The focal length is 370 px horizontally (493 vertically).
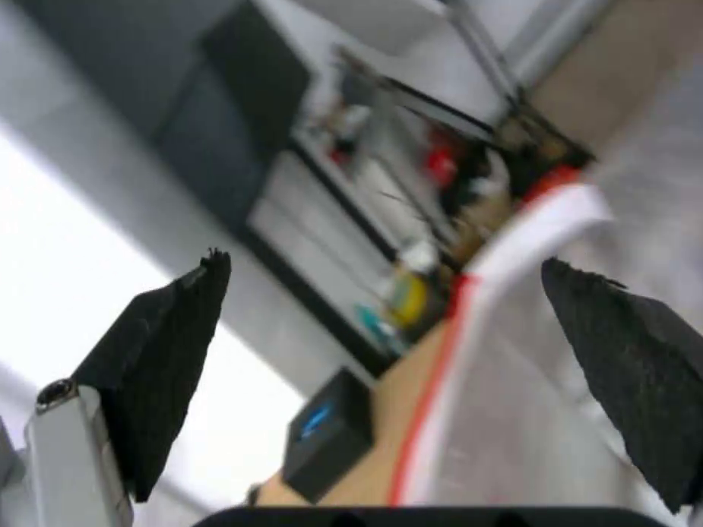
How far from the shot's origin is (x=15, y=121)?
0.687 meters

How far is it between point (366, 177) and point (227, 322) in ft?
3.674

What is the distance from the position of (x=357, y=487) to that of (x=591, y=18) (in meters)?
2.958

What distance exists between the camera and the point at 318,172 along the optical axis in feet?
4.582

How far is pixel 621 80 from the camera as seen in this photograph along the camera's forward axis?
2.031 meters

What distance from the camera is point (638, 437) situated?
0.083 meters

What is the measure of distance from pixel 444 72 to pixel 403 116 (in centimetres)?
51.8

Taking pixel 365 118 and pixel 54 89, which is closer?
pixel 54 89

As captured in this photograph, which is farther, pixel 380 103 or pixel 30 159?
pixel 380 103

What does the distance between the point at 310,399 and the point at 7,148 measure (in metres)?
0.693

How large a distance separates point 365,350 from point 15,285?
0.827 metres

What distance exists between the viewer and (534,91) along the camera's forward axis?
8.690ft

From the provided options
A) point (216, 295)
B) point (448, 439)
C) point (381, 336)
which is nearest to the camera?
point (216, 295)

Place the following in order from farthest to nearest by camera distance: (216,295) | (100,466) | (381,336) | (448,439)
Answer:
(381,336)
(448,439)
(216,295)
(100,466)

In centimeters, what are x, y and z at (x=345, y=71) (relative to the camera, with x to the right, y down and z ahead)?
(-4.0, -94.6, 242.2)

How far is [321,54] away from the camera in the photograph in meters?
2.598

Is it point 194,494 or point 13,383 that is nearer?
point 13,383

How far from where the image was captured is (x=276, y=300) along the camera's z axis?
101.2cm

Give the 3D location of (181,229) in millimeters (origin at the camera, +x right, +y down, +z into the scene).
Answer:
(-402, -60, 871)

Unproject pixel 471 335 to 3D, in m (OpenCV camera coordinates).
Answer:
(0.083, 0.037, 0.254)

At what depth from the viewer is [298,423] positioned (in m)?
0.865

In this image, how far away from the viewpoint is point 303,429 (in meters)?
0.836

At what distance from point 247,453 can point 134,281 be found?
49.3 centimetres
